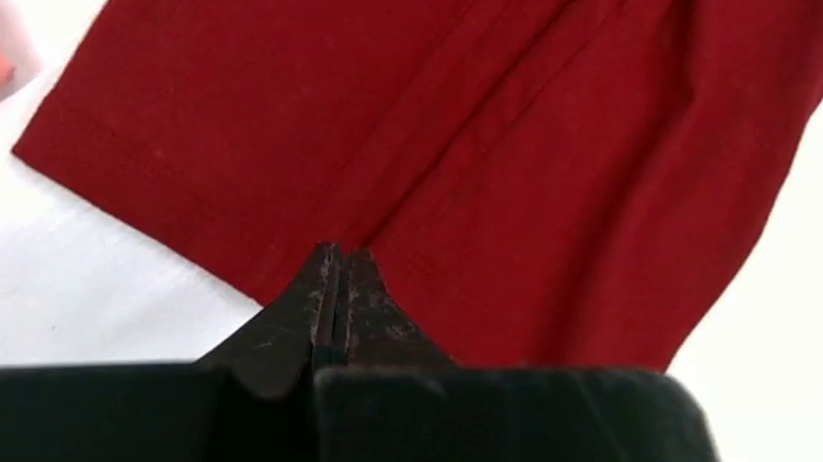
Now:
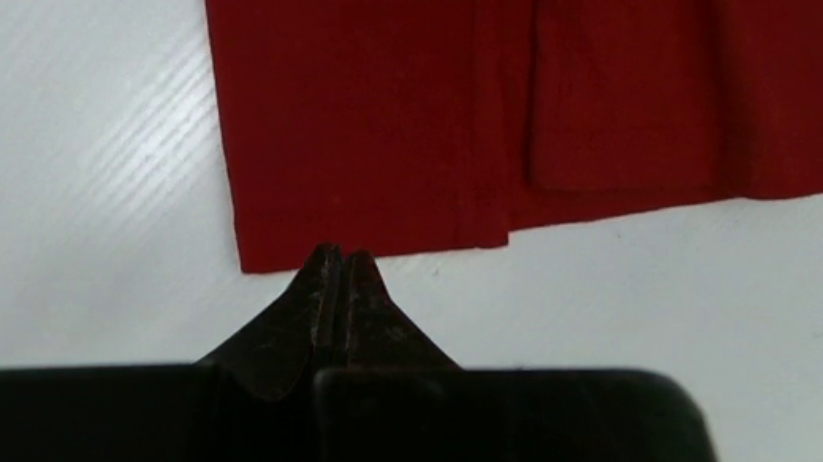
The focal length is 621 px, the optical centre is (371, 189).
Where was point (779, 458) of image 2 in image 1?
out of view
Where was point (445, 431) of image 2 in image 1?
on the gripper
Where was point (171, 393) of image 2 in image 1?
on the gripper
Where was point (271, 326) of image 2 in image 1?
on the gripper
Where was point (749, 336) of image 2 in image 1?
out of view
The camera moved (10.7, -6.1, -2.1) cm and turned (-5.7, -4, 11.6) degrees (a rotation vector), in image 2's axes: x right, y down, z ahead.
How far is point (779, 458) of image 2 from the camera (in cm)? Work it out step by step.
In image 1: out of view, so can't triangulate
Depth by eye: about 30.8 cm
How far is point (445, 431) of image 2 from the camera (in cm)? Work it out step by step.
In image 1: it moves with the camera, so can't triangulate
Depth by eye: about 3.2 cm
